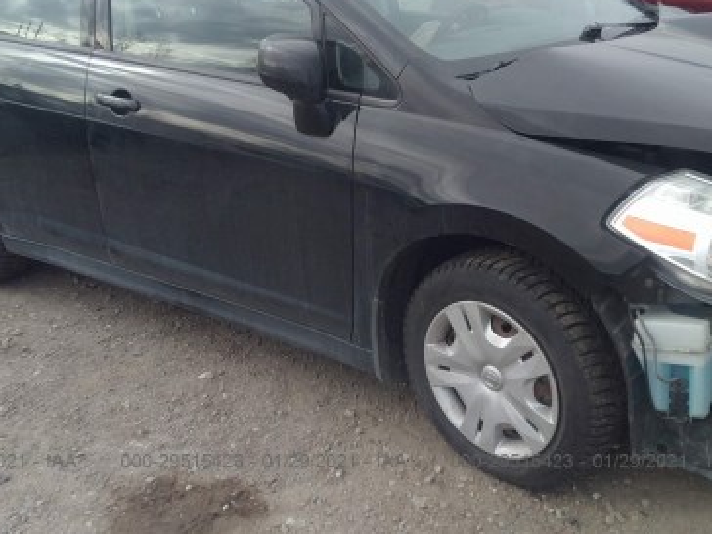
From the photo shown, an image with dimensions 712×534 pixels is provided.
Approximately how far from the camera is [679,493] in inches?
104

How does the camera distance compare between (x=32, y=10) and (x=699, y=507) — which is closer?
(x=699, y=507)

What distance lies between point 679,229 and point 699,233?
47mm

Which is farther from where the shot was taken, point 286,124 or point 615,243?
point 286,124

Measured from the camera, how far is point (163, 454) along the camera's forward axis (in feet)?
10.1

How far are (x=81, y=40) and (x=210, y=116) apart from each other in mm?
808

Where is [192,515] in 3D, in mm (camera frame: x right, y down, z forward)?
(-472, 723, 2777)

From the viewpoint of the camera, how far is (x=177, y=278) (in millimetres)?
3419

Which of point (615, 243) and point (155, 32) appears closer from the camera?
point (615, 243)

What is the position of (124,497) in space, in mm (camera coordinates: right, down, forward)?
(-693, 693, 2886)

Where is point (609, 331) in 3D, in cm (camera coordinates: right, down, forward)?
(65, 17, 234)

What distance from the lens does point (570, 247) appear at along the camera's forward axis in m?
2.28

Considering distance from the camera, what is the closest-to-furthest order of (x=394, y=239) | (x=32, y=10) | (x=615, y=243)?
(x=615, y=243)
(x=394, y=239)
(x=32, y=10)

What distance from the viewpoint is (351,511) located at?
2719mm

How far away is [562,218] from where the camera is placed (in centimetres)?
230

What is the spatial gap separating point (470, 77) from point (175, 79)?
3.60 feet

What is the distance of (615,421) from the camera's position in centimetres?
244

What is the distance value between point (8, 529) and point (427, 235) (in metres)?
1.49

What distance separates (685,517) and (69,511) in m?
1.80

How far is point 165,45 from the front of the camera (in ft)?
10.6

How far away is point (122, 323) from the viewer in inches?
159

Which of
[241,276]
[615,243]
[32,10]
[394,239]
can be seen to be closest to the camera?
[615,243]

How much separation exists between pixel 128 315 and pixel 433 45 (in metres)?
2.04
